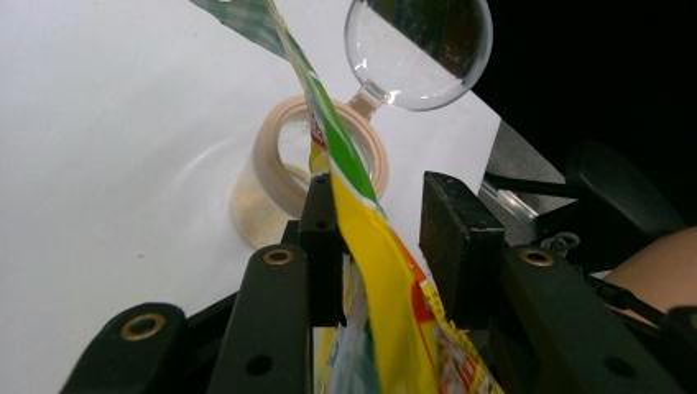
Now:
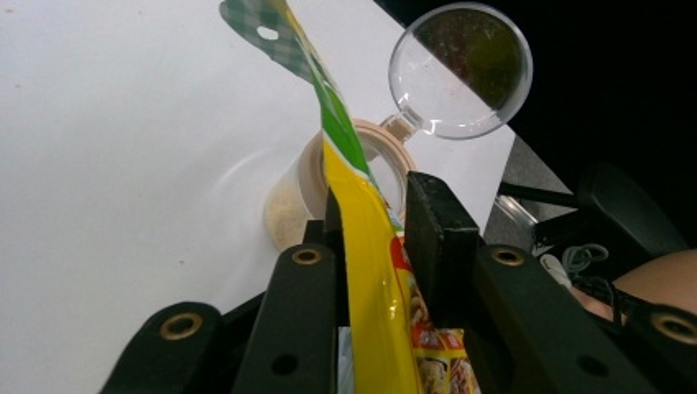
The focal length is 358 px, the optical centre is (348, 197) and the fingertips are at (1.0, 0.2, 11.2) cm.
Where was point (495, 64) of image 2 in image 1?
[456, 27]
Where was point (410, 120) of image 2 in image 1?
[373, 95]
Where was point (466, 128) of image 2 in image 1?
[429, 99]
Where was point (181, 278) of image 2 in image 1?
[141, 272]
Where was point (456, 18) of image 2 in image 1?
out of view
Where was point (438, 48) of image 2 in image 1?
[394, 13]
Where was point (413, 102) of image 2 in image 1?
[374, 73]
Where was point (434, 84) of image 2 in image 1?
[394, 53]
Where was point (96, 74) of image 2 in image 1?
[47, 67]
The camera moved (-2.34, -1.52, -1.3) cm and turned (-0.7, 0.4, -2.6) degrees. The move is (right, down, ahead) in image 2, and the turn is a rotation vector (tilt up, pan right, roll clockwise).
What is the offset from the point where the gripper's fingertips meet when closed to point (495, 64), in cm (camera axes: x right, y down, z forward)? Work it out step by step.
Match in image 1: (456, 27)
Lens distortion: small
Without the rotation = (456, 27) rotated by (0.7, -0.4, 2.6) degrees = (462, 27)
Disparity in y = 27 - 64 = -37 px
Pixels from centre = 27 - 197 = -170 px
Depth = (focal length * move down - pixels from centre * move ahead) / disparity = (358 * (-1.52) - (-170) * (-1.3)) / (-37) = (-544.16 - 221) / (-37) = -765.16 / (-37) = 20.7 cm
Right of the camera = (x - centre x) * depth / focal length = (495 - 348) * 20.7 / 358 = 8.5 cm
Down from the camera = (y - centre y) * depth / focal length = (64 - 197) * 20.7 / 358 = -7.7 cm
From the fingertips = (right, down, depth) - fingertips = (8.5, -7.7, 20.7) - (1.0, 0.2, 11.2) = (7.5, -7.9, 9.5) cm
Between the fingers? no
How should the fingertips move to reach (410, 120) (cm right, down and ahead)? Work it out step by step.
Match in image 1: (373, 95)
Lens distortion: small
Without the rotation = (373, 95) rotated by (0.7, -0.4, 2.6) degrees = (375, 91)
Disparity in x = 375 - 410 = -35 px
Pixels from centre = 375 - 348 = 27 px
Depth = (focal length * move right - pixels from centre * move ahead) / disparity = (358 * (-2.34) - 27 * (-1.3)) / (-35) = (-837.72 - (-35.1)) / (-35) = -802.62 / (-35) = 22.9 cm
Right of the camera = (x - centre x) * depth / focal length = (410 - 348) * 22.9 / 358 = 4.0 cm
Down from the camera = (y - centre y) * depth / focal length = (120 - 197) * 22.9 / 358 = -4.9 cm
From the fingertips = (right, down, depth) - fingertips = (4.0, -4.9, 22.9) - (1.0, 0.2, 11.2) = (3.0, -5.1, 11.7) cm
Between the fingers? no
